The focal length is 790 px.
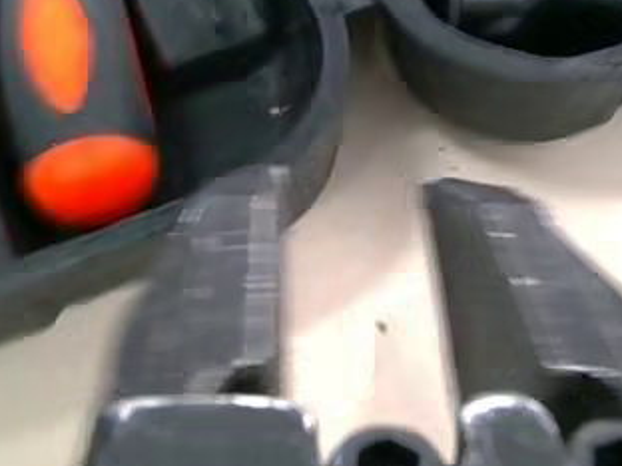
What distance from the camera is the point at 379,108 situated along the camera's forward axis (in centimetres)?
15.8

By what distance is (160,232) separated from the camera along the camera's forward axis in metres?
0.121

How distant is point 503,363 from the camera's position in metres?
0.085

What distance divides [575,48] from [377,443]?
113 mm

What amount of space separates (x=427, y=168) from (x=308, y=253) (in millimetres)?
29

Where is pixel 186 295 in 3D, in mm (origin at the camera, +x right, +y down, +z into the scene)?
(-13, 6, 83)

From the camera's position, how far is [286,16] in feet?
0.487

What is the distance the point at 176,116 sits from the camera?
0.505ft

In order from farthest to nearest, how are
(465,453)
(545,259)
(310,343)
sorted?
(310,343) > (545,259) > (465,453)

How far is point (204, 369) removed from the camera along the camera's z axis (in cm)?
7.3

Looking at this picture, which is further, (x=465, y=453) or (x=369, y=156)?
(x=369, y=156)

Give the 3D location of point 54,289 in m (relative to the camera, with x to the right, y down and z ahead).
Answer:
(-0.039, 0.008, 0.121)

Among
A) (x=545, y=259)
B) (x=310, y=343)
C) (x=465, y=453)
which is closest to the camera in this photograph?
(x=465, y=453)

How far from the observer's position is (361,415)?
133mm

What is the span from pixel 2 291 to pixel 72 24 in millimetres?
51

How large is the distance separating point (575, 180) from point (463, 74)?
33mm

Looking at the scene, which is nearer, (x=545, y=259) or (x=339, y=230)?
(x=545, y=259)

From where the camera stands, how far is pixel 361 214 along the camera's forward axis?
0.487 feet

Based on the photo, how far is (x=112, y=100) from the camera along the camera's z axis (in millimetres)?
134

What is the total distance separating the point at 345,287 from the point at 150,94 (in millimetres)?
54

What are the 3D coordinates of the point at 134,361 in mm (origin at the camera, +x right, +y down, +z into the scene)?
(-17, 12, 75)

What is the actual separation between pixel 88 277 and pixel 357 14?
0.064 meters

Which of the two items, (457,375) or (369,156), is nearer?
(457,375)
